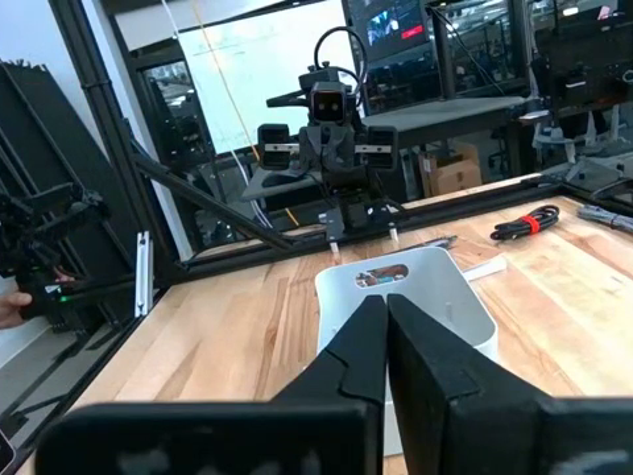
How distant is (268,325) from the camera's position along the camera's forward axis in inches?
21.76

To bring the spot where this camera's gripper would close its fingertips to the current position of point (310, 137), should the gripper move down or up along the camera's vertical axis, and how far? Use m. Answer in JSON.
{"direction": "up", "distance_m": 0.150}

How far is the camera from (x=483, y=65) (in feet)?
11.093

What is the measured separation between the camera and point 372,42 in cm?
137.0

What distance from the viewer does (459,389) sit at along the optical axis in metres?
0.060

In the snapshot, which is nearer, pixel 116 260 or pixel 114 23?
pixel 116 260

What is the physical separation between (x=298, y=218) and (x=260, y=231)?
34.9 cm

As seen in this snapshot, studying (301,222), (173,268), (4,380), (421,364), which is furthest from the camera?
(4,380)

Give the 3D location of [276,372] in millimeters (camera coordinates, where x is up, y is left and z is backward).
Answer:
(-140, 41, -448)

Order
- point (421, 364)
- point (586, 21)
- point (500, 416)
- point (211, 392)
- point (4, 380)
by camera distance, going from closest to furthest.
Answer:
point (500, 416), point (421, 364), point (211, 392), point (586, 21), point (4, 380)

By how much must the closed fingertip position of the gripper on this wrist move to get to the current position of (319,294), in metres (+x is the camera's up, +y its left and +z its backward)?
(-0.040, 0.015, -0.336)

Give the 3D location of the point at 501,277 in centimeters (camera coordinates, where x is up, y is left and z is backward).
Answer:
(-5.0, -22.8, -51.3)

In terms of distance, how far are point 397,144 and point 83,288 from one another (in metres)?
0.644

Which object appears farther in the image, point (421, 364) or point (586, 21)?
point (586, 21)

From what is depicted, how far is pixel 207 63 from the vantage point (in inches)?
116.73

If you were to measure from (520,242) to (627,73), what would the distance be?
211.0 centimetres

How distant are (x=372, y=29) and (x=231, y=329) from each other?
113.2 centimetres

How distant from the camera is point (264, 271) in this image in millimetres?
750

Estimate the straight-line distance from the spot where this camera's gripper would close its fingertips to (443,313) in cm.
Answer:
36.9

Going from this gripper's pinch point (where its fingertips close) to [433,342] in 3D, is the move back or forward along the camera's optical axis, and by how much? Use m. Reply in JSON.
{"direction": "back", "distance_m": 0.032}

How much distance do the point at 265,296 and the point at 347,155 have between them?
239 mm

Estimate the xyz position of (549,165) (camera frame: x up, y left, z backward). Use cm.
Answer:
(57.6, -186.5, -330.7)

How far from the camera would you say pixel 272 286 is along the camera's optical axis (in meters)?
0.669

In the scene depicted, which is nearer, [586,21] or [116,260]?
[586,21]

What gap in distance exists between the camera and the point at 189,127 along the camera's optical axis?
3.503 meters

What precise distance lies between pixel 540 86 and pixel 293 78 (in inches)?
62.08

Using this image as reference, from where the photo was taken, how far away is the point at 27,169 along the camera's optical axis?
2.497m
